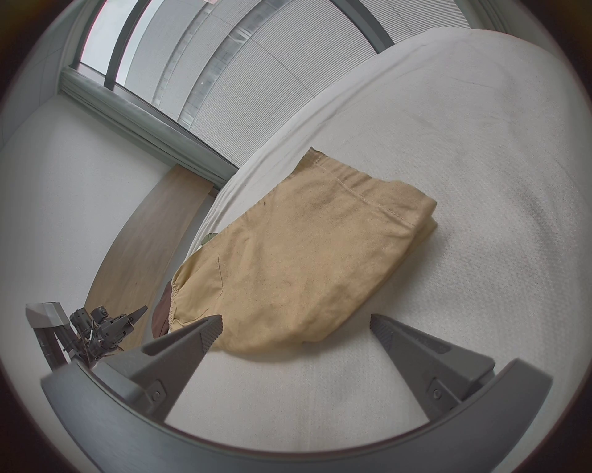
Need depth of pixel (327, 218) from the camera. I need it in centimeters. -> Somewhere near 14.5 centimeters.
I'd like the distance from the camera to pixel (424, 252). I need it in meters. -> About 0.078 meters from the camera.
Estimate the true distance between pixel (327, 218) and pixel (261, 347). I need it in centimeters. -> That's roughly 12.5 centimeters.
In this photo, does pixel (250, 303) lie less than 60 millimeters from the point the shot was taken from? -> no
